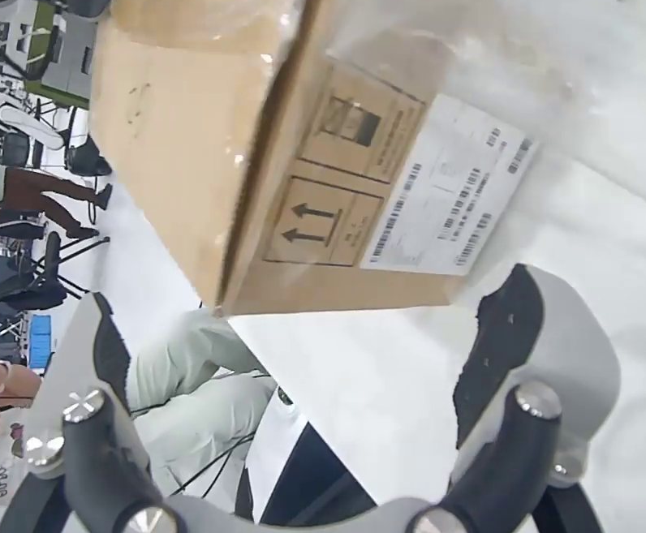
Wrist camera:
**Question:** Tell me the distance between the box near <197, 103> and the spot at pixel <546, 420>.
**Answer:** about 15.7 cm

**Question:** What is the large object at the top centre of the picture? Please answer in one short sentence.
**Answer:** It is a brown cardboard box.

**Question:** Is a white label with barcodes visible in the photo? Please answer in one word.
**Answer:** Yes

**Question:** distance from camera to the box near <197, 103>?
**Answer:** about 15.4 cm

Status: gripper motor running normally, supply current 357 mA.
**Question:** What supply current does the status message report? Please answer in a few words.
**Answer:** 357 mA

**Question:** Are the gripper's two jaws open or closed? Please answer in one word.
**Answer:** Open

